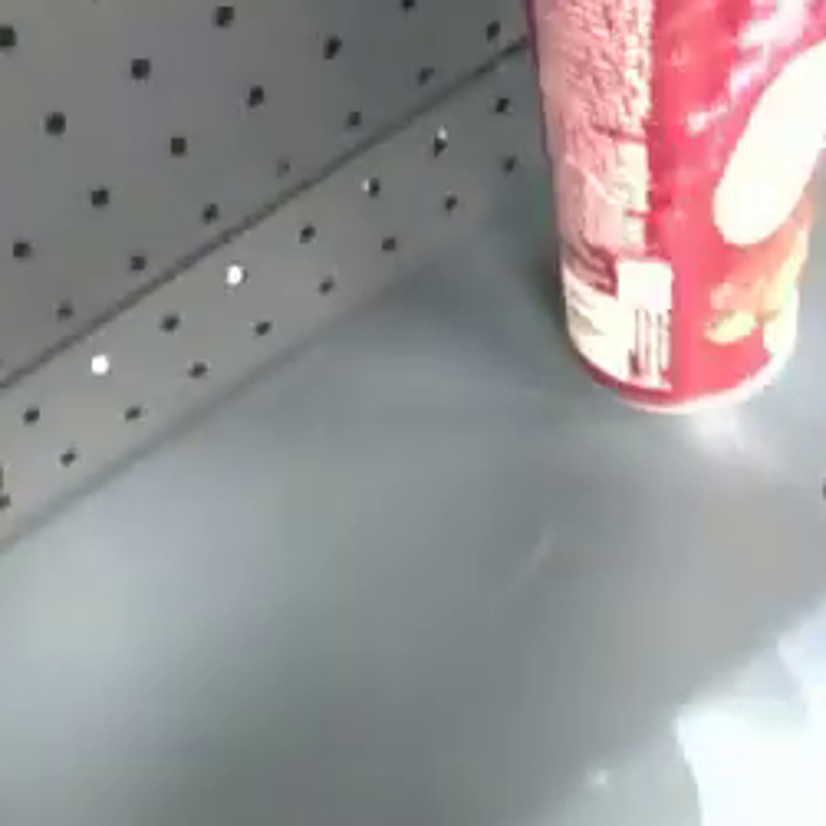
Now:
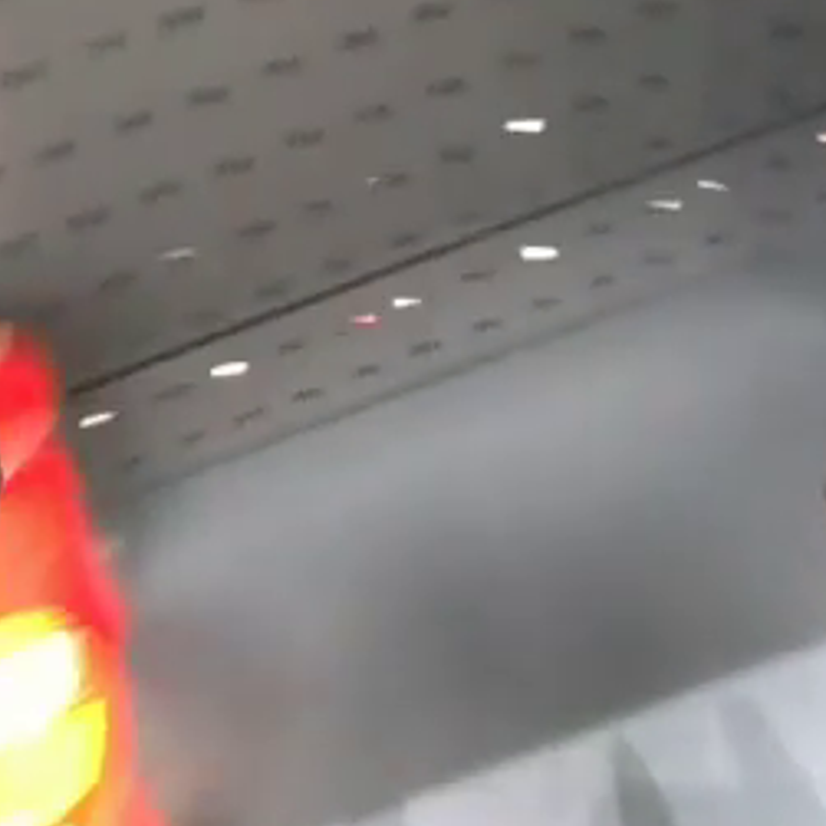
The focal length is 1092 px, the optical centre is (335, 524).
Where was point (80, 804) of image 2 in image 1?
out of view
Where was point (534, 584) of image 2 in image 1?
[166, 806]
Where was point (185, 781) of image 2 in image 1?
out of view
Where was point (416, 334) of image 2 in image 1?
out of view
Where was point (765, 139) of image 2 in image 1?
[350, 173]
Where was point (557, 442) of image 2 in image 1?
[179, 593]
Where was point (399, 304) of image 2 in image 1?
out of view
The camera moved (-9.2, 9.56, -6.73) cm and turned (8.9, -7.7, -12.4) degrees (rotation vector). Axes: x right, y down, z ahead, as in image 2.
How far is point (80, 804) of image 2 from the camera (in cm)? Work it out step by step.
In image 1: out of view, so can't triangulate
Depth ≈ 20.8 cm
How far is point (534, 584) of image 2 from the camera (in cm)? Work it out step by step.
In image 1: (166, 806)
Lens distortion: small
With the camera's turn undone = (166, 806) rotated by (-8.9, 7.7, 12.4) degrees = (231, 959)
Disparity in y = 959 − 584 = 375 px
Pixels from centre = 959 − 524 = 435 px
Depth = (focal length × move down − pixels from centre × move ahead) / disparity = (1092 × 9.56 − 435 × (-6.73)) / 375 = (10439.52 − (-2927.55)) / 375 = 13367.07 / 375 = 35.6 cm
